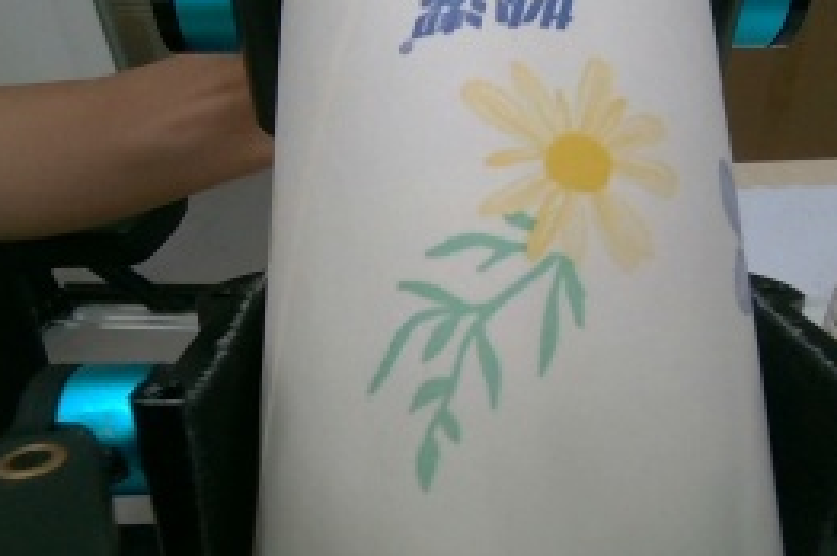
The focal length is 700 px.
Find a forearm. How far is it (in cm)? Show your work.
Position in the image: (17, 161)
Edge pixels: (24, 87), (36, 234)
Span in pixels = sqrt((36 - 24)^2 + (234 - 87)^2) = 147 px
Real span: about 7.3 cm
Depth = focal length * real span / span in pixels = 700 * 7.3 / 147 = 34.8 cm
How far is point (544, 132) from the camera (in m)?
0.066
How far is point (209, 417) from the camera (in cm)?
7.5
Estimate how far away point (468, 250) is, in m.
0.065
